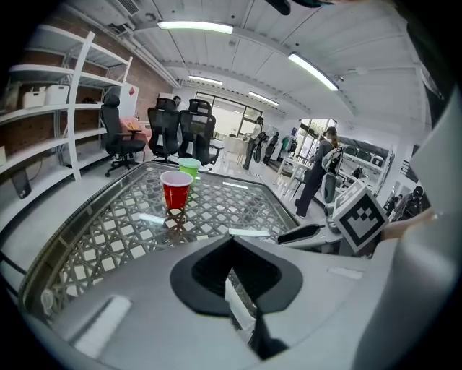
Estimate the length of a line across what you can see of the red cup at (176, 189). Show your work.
True size: about 9.9 cm
Endpoints: (176, 170), (176, 209)
Size in pixels = 209 - 170 = 39 px
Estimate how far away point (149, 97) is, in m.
2.544
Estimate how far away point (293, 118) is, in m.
4.348
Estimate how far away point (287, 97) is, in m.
3.063
